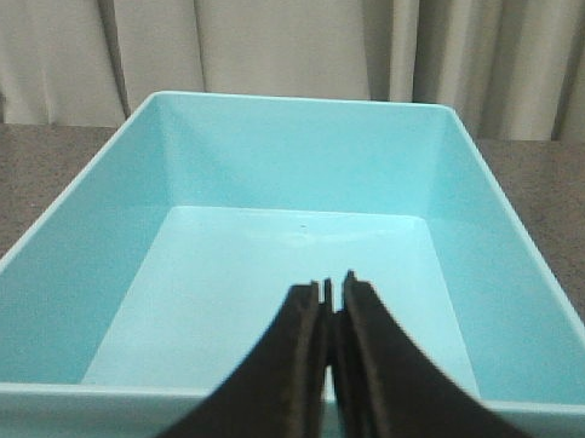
**Which has the larger depth value, the spot at <254, 41> or the box at <219, 332>? Tell me briefly.**
The spot at <254, 41>.

**what's the real distance the spot at <230, 270> to the spot at <254, 41>
Answer in a sentence.**
I'd say 302 millimeters.

**Need depth of the spot at <230, 270> from the camera. Tell me briefly.**
435 millimeters or so.

**How far does the camera sit from the spot at <17, 258>? Answer in a sentence.**
I'd say 268 millimeters.

**Which one is deeper in the image, the spot at <574, 169> or the spot at <516, 373>? Answer in a sentence.**
I'd go with the spot at <574, 169>.

**How far does the camera sit from the spot at <228, 437>? Answer in a sentence.**
The depth is 68 millimeters.

